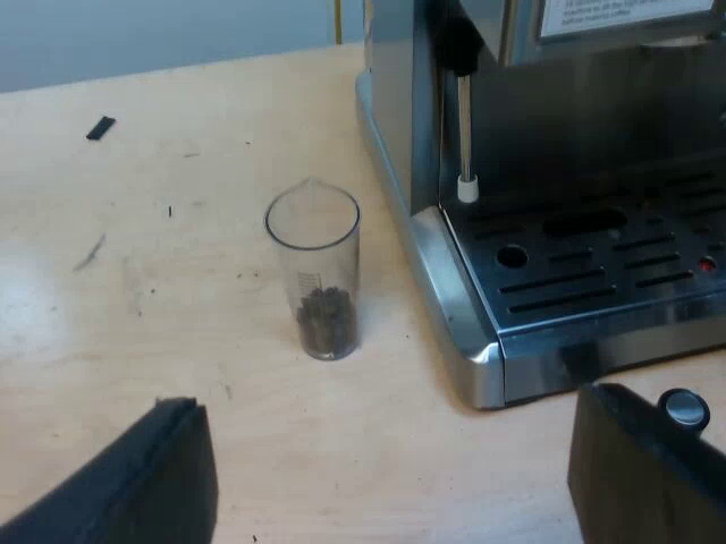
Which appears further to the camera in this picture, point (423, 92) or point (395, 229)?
point (395, 229)

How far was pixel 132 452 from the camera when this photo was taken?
9.4 centimetres

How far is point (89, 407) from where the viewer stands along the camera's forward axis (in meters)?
0.431

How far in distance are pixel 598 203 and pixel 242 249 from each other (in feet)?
0.834

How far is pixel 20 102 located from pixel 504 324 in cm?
51.5

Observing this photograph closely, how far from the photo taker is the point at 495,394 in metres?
0.396

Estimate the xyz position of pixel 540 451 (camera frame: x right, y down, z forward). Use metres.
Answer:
(0.098, 0.095, 0.401)

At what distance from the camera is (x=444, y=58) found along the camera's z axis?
0.360 meters

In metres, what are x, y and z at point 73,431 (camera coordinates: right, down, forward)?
(-0.181, 0.086, 0.420)

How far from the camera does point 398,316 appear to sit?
0.468 m

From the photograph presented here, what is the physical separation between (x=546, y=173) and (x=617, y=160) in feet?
0.168

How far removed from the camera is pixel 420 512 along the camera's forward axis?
0.381 m

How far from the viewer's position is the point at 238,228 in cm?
53.0

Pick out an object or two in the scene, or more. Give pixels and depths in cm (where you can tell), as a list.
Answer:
- steel espresso machine (397, 102): 43.8 cm
- clear measuring glass (314, 272)

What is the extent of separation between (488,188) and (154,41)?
81.2 centimetres

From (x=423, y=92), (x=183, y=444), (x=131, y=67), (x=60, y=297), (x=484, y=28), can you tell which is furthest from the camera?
(x=131, y=67)

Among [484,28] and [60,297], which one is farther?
[60,297]

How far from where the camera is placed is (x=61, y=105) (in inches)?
25.21
